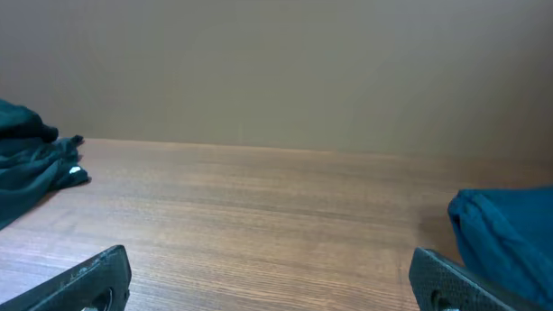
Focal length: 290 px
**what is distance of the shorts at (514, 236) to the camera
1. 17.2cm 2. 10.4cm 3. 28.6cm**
3

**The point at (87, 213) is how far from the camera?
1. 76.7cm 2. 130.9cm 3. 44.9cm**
3

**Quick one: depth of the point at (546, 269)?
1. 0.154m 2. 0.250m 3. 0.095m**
2

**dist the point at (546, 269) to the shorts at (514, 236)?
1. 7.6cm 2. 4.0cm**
2

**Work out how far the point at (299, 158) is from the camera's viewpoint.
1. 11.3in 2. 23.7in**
2

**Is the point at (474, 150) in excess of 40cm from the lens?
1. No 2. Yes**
2

